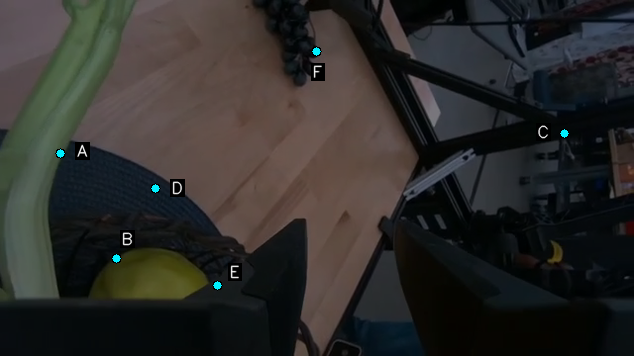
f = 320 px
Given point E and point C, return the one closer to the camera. point E
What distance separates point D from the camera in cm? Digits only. 28.8
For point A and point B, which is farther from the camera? point B
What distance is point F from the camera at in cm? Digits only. 42.5
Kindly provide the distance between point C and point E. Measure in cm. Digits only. 59.7
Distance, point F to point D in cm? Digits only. 26.7
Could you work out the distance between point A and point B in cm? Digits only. 10.1
